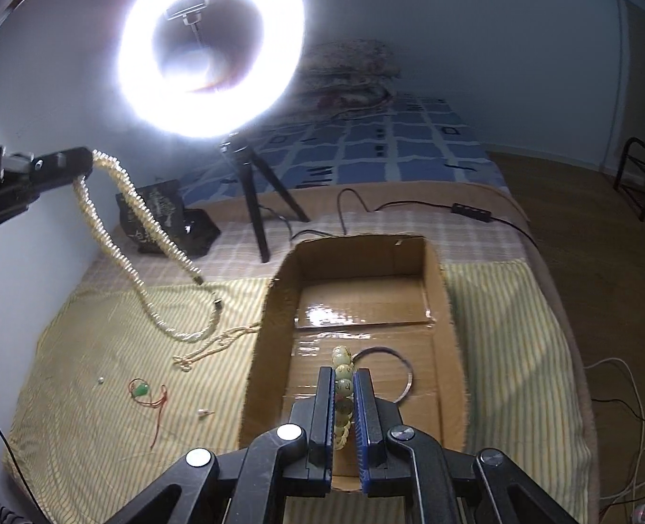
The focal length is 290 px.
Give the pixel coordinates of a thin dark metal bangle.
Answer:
(406,370)

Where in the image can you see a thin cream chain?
[213,346]

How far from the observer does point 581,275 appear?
69.8cm

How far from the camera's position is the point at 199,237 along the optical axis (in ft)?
1.630

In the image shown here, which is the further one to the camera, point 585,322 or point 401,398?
point 585,322

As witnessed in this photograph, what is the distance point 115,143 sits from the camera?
662mm

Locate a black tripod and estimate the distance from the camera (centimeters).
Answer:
[246, 180], 42.1 centimeters

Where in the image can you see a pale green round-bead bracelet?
(342, 376)

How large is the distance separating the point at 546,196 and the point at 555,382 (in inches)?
48.69

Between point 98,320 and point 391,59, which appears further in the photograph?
point 391,59

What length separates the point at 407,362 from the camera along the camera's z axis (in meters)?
0.273

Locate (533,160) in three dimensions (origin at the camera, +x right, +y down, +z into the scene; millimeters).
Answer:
(1212, -645, 1317)

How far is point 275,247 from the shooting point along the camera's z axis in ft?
1.559

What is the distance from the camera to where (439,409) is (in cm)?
22.8

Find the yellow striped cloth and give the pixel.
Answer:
(76, 396)

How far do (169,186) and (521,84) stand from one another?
171.1cm

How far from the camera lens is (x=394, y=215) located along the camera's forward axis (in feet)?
1.560

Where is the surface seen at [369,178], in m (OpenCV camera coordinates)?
(0.102, -0.189, 0.629)

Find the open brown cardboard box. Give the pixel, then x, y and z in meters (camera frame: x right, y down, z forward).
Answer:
[446, 301], at (0.115, 0.035, 0.253)

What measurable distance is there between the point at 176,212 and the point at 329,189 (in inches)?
11.68

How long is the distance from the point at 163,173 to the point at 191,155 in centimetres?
18.2

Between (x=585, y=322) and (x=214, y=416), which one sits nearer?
(x=214, y=416)

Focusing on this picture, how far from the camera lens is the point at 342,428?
0.119 metres
